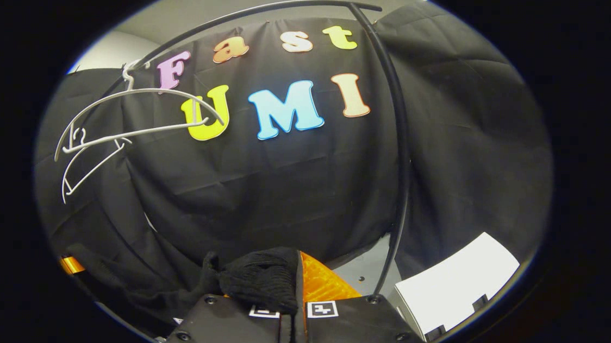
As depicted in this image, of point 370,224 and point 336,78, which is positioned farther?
point 370,224

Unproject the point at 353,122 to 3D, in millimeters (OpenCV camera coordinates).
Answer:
(266, -309, 904)

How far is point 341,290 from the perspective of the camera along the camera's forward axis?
3.11 inches

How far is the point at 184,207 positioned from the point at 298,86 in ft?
3.262

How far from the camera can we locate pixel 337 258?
110.8 centimetres

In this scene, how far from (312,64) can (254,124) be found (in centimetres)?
52.3

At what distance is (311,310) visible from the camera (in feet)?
0.189

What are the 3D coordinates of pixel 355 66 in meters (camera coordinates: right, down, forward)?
(0.315, -0.718, 0.832)

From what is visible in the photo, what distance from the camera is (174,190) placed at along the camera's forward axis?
0.778 m

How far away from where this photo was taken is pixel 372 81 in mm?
848

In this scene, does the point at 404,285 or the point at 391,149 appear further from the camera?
the point at 391,149

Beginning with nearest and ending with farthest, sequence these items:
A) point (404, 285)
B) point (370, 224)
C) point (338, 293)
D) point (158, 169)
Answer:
point (338, 293) → point (404, 285) → point (158, 169) → point (370, 224)

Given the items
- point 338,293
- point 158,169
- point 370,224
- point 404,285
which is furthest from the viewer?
point 370,224

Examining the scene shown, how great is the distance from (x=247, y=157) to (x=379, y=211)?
92.2 centimetres

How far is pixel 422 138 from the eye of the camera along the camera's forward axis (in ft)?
2.455

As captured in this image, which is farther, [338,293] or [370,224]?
[370,224]

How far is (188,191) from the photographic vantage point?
2.631 feet

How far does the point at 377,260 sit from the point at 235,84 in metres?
1.594

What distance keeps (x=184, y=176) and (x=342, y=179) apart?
894mm

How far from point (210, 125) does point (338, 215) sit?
953 millimetres

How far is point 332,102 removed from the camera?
87.3cm

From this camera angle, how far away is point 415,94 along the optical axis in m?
0.700

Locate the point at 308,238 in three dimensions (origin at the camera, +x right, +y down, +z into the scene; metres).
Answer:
(0.024, 0.471, 1.006)
